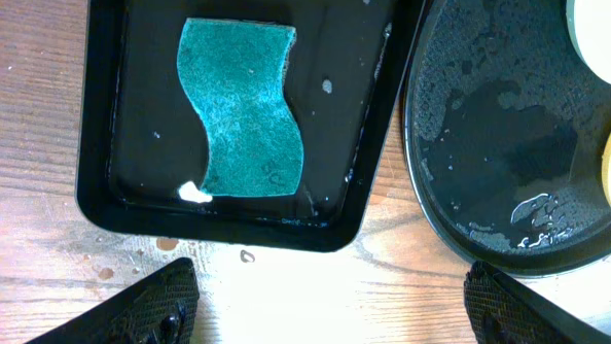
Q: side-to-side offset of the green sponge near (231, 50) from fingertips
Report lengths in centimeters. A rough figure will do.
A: 7 centimeters to the left
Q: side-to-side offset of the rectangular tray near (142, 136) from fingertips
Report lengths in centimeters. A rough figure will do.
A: 13 centimeters to the left
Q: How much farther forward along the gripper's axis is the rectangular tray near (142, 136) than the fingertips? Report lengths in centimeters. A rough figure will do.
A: 14 centimeters
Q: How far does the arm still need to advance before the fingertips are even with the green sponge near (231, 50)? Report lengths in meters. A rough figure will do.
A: 0.17 meters
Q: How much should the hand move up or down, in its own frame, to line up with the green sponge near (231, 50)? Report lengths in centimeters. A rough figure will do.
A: 4 centimeters up
